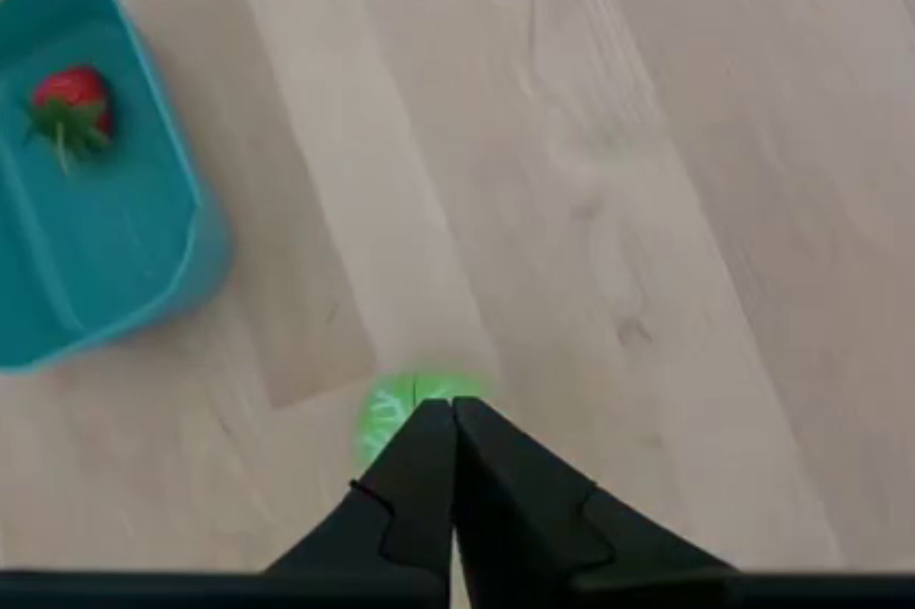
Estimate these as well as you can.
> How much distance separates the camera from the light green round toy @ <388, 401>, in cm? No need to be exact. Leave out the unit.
26
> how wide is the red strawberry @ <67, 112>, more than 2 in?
no
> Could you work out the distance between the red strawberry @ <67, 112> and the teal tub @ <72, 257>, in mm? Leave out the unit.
65
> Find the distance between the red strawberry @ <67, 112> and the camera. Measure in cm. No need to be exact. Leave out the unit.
29
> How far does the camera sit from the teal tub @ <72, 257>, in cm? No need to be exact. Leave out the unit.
32
